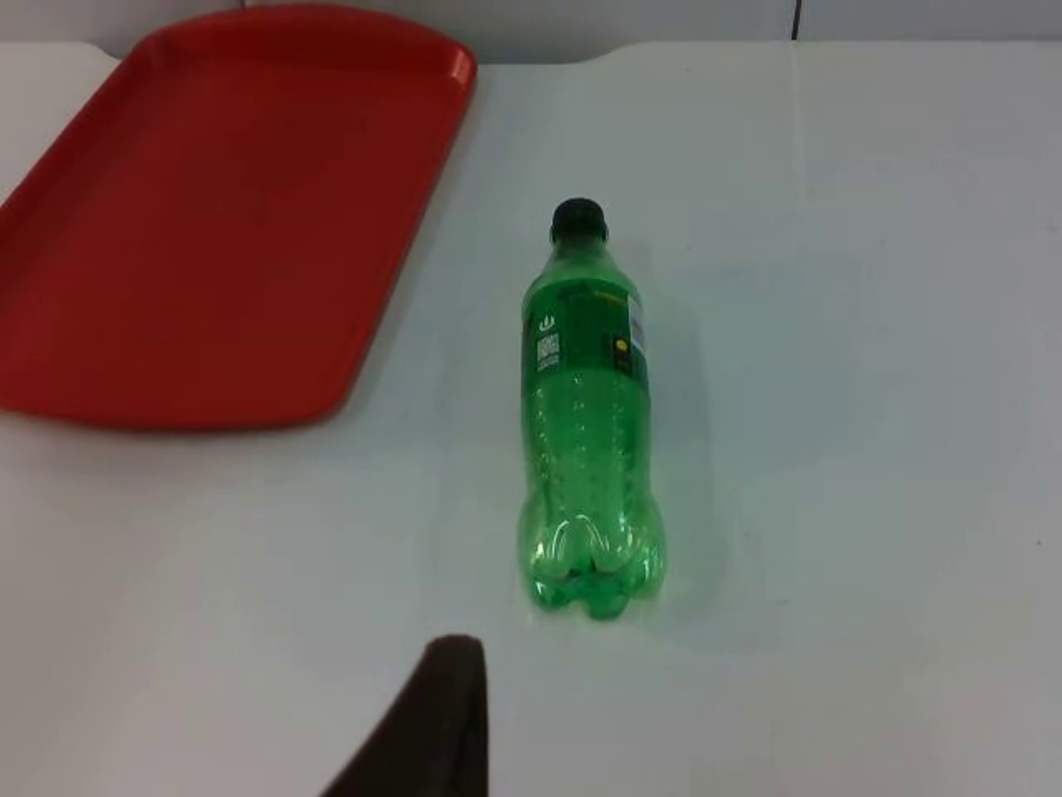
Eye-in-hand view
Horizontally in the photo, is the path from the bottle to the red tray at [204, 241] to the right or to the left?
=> Left.
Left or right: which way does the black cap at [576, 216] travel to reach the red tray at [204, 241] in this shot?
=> Left.
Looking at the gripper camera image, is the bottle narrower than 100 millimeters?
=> Yes.
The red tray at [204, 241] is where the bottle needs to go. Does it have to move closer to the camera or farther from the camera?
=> Farther.
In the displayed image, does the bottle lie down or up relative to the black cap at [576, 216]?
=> Down.
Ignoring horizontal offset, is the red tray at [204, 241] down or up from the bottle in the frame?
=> Up.
